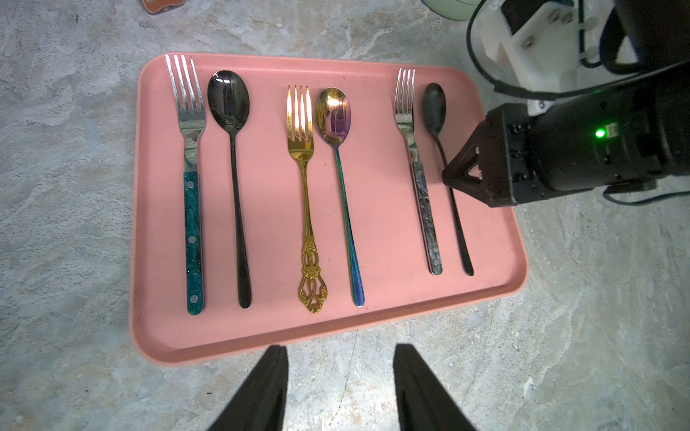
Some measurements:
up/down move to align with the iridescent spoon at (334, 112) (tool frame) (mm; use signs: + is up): +66
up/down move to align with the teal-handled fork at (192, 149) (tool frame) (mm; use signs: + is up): +39
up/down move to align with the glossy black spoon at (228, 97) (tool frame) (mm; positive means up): +80
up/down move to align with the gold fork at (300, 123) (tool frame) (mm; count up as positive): +56
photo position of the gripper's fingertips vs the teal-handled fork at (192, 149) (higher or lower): lower
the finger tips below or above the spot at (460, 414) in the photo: above
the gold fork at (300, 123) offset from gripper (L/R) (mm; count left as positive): +44
